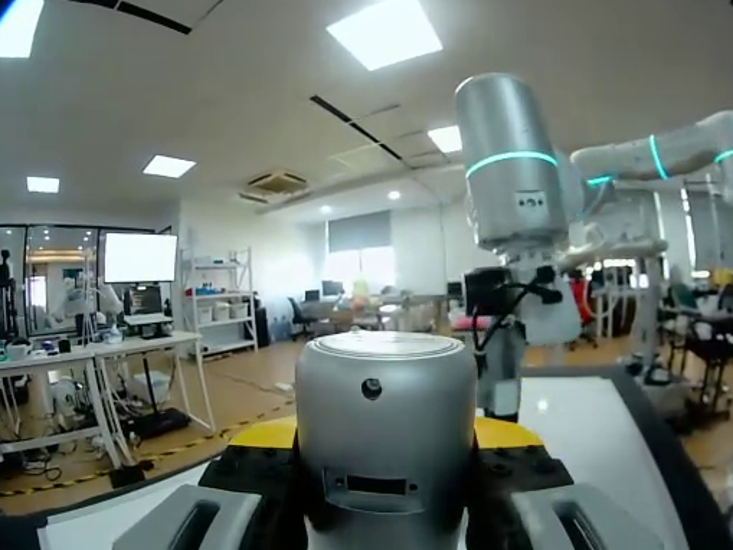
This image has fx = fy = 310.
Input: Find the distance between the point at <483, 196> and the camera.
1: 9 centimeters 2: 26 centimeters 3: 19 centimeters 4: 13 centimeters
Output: 2: 26 centimeters
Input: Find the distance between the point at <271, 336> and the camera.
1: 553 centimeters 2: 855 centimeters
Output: 1: 553 centimeters
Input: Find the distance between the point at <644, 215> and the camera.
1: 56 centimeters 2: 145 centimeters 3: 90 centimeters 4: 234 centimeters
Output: 2: 145 centimeters
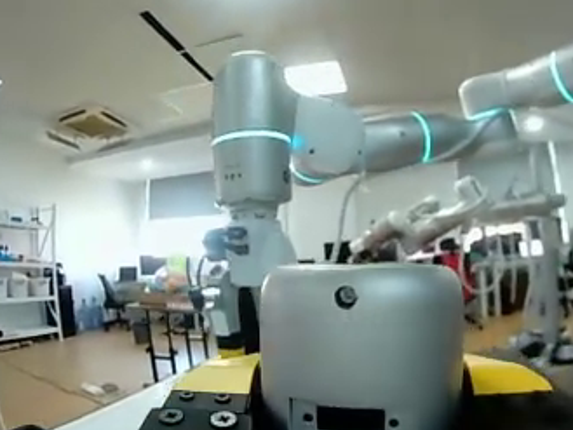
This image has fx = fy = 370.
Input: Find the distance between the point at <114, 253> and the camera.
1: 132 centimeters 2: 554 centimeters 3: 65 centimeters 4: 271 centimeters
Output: 2: 554 centimeters
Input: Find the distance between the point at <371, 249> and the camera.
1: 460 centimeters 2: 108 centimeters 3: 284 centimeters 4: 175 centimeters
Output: 4: 175 centimeters
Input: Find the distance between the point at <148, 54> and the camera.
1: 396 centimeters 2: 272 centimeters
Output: 2: 272 centimeters
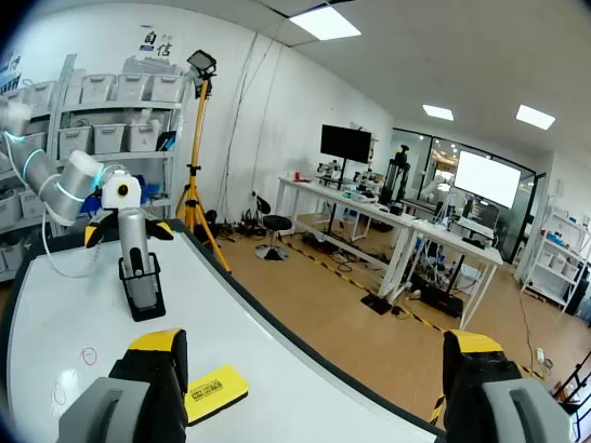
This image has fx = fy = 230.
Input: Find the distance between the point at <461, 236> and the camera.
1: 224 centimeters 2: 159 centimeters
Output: 2: 159 centimeters
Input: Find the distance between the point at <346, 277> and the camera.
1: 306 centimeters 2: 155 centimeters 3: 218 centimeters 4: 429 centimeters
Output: 3: 218 centimeters
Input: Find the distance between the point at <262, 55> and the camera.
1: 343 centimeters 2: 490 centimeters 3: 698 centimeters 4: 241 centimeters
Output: 4: 241 centimeters
